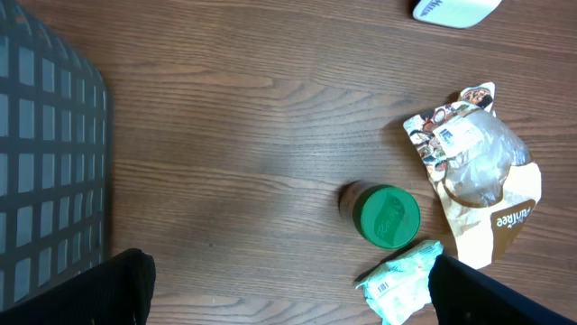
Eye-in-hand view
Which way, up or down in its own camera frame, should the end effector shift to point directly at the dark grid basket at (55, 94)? up
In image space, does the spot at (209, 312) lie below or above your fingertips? Below
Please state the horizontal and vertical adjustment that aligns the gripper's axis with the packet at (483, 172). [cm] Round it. right 24 and down 10
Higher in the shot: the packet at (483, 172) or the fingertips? The packet at (483, 172)
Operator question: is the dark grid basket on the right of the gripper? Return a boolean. False
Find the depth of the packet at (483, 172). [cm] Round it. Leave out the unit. 36
